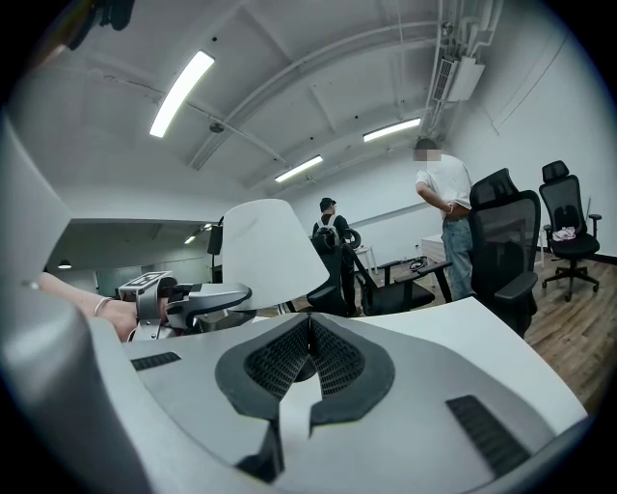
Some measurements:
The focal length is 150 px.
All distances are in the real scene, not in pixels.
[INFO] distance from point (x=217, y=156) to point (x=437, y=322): 4076 millimetres
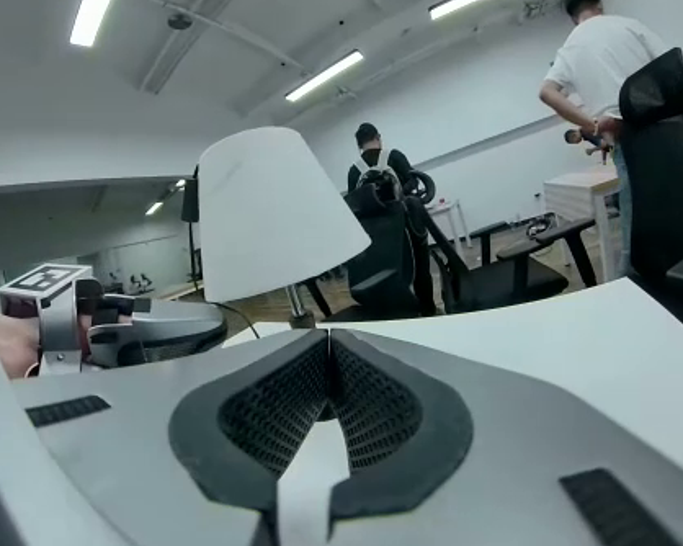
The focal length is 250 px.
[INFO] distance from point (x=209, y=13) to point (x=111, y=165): 2115 millimetres
